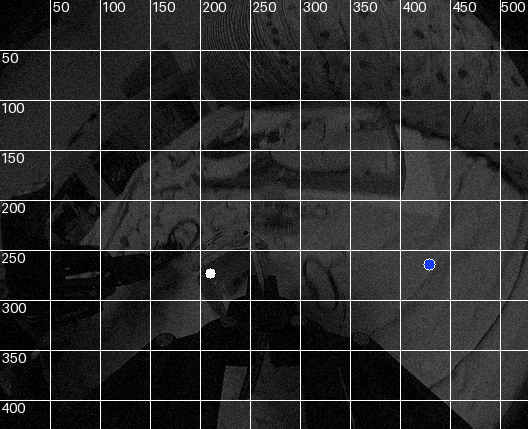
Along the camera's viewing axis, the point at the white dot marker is 0.142 metres out.
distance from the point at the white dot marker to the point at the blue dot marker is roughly 0.214 metres
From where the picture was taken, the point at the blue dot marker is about 0.156 metres away.
